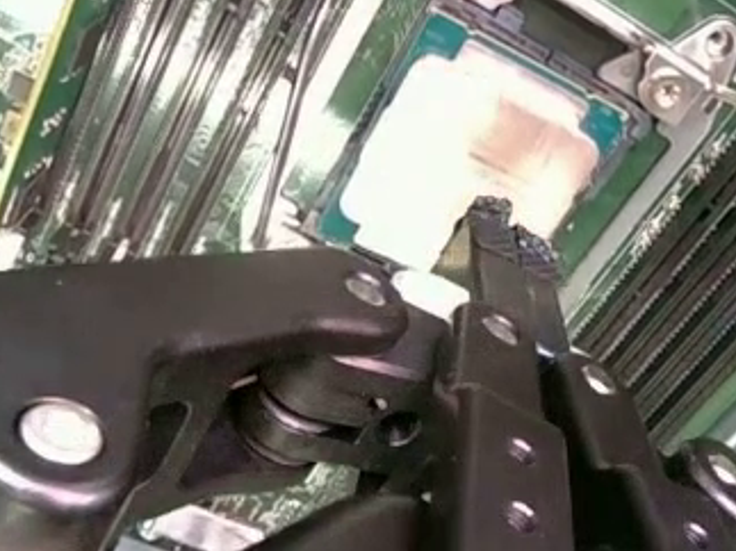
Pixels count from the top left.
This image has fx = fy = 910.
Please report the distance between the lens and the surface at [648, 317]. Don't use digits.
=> twenty centimetres
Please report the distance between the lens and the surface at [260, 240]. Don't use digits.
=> twenty centimetres
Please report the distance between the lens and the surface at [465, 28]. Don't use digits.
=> seventeen centimetres
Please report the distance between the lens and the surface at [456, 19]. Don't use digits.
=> seventeen centimetres
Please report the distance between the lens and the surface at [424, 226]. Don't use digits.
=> nineteen centimetres
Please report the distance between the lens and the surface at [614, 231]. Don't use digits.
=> twenty centimetres
